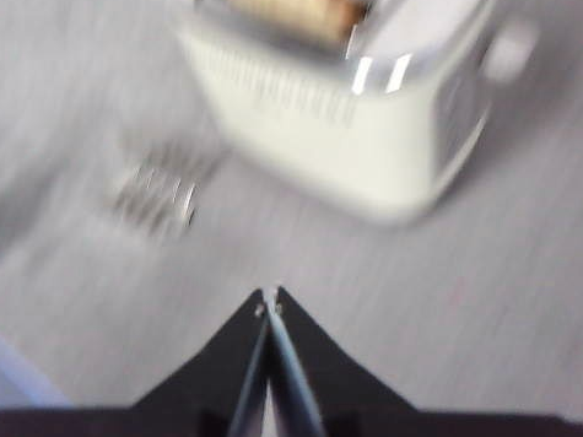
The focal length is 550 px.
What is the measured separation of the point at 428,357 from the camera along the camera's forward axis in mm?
434

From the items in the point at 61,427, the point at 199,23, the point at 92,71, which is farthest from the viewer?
the point at 92,71

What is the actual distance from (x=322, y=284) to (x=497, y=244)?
14.9cm

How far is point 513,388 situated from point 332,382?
0.37 m

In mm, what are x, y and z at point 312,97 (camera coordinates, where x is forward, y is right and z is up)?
(396, 15, 87)

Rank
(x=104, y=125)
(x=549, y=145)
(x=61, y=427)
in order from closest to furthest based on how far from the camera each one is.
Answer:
(x=61, y=427), (x=549, y=145), (x=104, y=125)

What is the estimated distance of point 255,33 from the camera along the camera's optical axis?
15.41 inches

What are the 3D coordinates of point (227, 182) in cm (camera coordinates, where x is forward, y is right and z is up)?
(56.0, -6.5, 3.7)

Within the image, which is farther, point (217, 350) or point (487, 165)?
point (487, 165)

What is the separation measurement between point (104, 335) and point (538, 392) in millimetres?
357

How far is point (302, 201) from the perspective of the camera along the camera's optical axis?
0.53 metres

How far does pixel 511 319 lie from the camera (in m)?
0.43

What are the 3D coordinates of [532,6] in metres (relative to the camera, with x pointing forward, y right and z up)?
(0.591, 0.255, 0.225)

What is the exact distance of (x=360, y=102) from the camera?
36.9 centimetres

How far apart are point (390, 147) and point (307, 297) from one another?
0.504 feet

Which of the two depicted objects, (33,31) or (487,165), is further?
(33,31)

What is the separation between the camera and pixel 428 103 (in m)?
0.38

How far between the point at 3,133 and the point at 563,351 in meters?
0.65

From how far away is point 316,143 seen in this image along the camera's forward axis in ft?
1.47

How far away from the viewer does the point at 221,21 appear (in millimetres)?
407

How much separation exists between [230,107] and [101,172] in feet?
0.63

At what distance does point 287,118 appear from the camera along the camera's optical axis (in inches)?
17.41

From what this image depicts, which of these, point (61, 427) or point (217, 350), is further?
point (217, 350)
